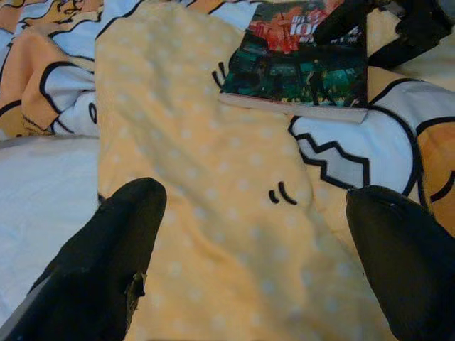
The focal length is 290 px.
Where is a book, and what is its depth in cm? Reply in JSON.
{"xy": [281, 72], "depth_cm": 29.5}
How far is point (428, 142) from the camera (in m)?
0.239
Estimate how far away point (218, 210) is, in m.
0.242
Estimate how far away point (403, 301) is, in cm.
7.1
